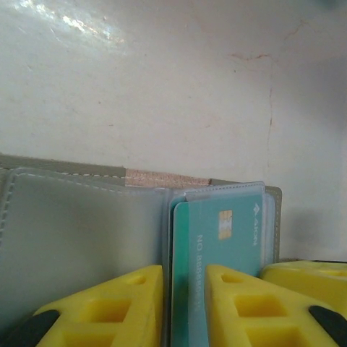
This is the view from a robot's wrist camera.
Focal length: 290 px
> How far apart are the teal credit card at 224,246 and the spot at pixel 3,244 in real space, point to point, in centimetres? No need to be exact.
Roughly 8 cm.
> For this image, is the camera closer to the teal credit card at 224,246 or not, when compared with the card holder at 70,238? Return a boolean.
False
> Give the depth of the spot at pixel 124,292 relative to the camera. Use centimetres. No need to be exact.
7 cm.
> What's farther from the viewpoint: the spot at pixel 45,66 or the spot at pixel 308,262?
I think the spot at pixel 308,262.
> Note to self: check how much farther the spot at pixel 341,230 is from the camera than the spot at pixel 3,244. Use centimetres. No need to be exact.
The spot at pixel 341,230 sits 17 cm further back.
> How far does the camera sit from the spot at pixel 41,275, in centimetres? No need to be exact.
It's about 7 cm away.
